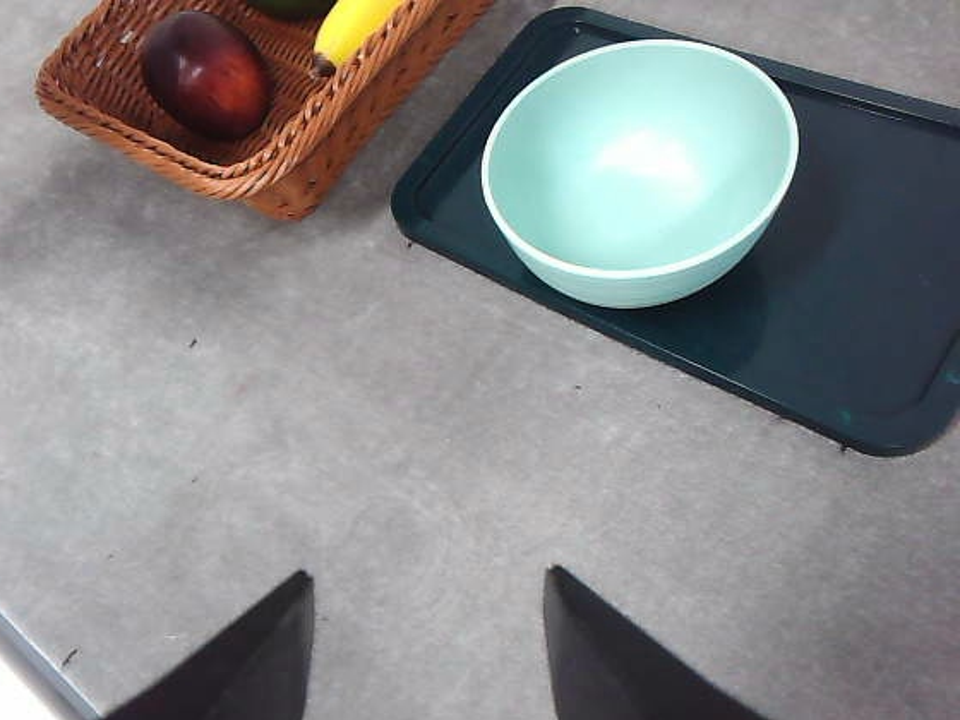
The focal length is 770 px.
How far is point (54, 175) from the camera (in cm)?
48.6
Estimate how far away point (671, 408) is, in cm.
31.8
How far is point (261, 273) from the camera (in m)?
0.41
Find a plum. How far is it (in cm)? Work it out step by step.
Location: (206, 72)
Opposite edges: (168, 114), (246, 36)
Apparent size = sqrt((246 - 168)**2 + (114 - 36)**2) = 110 px
Real size ~ 5.8 cm
Distance = focal length * real size / apparent size = 770 * 5.8 / 110 = 40.6 cm
